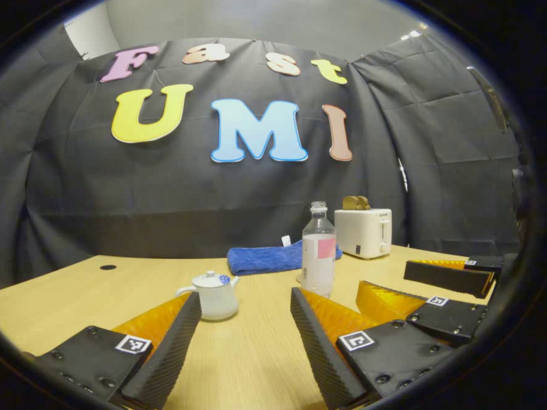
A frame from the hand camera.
Pixel 215,108 has a depth from the camera of 68.9 centimetres.
The image puts pixel 336,110 at a depth of 83.4 centimetres.
The distance from the camera to pixel 147,111 is 60.6 centimetres.
